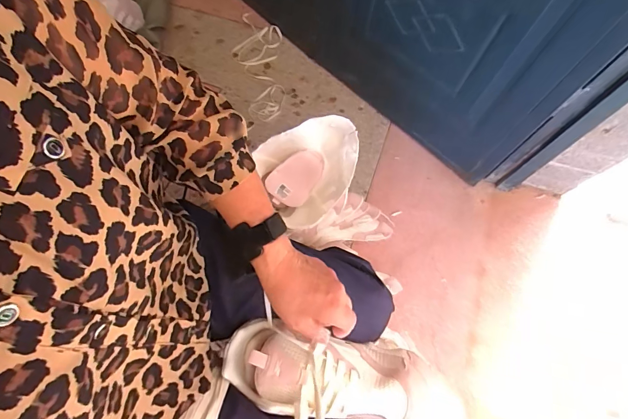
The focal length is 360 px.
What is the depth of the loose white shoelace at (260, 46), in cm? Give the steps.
Edge pixels: (266, 22), (250, 74)
True size ~ 18.0 cm
Size in pixels = sqrt((266 - 250)**2 + (74 - 22)**2) = 54 px
Distance = focal length * true size / size in pixels = 360 * 18.0 / 54 = 120.0 cm
